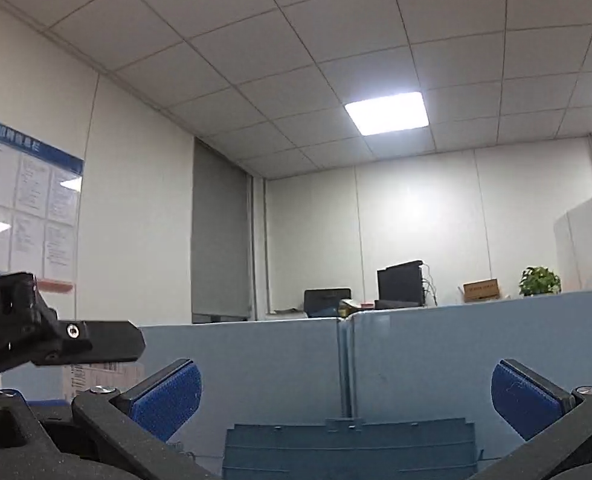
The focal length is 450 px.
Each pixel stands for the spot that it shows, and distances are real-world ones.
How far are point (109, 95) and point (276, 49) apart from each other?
44.64 inches

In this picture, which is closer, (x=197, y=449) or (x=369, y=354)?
(x=369, y=354)

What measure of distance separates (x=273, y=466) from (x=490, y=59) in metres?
2.930

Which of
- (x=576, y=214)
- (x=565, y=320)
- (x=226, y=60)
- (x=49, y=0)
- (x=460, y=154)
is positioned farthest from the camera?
(x=460, y=154)

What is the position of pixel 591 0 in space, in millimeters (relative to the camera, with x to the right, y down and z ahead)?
(1593, -1373, 1854)

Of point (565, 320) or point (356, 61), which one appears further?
point (356, 61)

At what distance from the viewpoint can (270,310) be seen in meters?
4.345

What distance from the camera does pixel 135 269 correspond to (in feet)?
9.220

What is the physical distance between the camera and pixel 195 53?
2.524 meters

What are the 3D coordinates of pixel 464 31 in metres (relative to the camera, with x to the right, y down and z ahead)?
(0.958, -1.240, 2.315)

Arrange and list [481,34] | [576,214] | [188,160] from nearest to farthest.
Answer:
[576,214], [481,34], [188,160]

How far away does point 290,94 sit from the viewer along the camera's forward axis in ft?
10.145

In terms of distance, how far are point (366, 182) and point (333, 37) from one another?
203.8 cm

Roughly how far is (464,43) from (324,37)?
2.834 ft

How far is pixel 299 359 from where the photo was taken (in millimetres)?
413

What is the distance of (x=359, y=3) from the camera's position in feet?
6.998

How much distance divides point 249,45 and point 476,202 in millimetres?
2490

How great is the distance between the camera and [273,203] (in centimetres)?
463.7

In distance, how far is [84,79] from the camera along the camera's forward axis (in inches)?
97.31

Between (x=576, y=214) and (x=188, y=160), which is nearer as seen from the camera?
(x=576, y=214)

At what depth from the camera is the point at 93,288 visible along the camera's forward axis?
2.454m

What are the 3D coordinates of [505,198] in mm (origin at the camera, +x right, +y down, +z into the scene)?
(1884, -394, 3757)

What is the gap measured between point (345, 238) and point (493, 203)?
1.431 meters
